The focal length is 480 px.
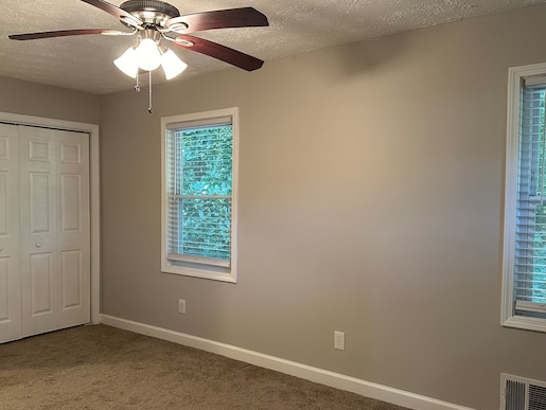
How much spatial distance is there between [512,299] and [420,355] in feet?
2.15

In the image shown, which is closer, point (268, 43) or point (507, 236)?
point (507, 236)

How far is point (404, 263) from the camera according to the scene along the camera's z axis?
9.92 ft

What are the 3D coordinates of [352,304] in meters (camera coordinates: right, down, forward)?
(0.54, 0.67, 3.23)

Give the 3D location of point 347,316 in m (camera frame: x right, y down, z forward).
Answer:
(0.51, 0.76, 3.26)

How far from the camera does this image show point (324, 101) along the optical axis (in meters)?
3.34

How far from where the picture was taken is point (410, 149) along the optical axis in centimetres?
299

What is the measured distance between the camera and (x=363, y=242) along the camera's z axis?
125 inches

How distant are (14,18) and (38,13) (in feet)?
0.64

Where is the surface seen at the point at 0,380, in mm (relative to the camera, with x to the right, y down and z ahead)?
(-1947, 1258, 3337)

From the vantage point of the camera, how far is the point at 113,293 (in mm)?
4788

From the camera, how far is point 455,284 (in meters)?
2.85

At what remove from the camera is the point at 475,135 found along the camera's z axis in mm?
2773

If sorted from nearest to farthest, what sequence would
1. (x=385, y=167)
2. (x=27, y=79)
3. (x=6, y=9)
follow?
(x=6, y=9) → (x=385, y=167) → (x=27, y=79)

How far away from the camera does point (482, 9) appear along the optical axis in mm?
2663

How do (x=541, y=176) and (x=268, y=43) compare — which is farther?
(x=268, y=43)

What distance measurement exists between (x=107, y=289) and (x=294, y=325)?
228 centimetres

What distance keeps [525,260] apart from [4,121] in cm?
413

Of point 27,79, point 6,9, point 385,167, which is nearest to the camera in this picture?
point 6,9

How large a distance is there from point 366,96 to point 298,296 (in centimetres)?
147

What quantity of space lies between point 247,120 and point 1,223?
2.35m

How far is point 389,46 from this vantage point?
3.08m
